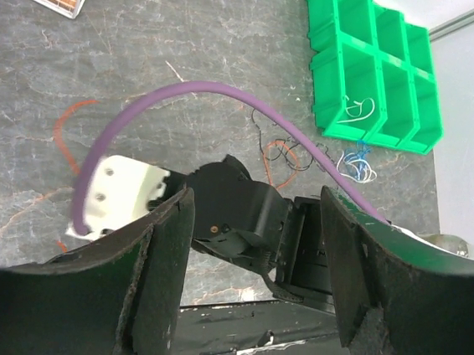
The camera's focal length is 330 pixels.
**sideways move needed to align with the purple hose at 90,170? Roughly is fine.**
12 cm left or so.

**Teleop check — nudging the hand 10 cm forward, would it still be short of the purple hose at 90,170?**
no

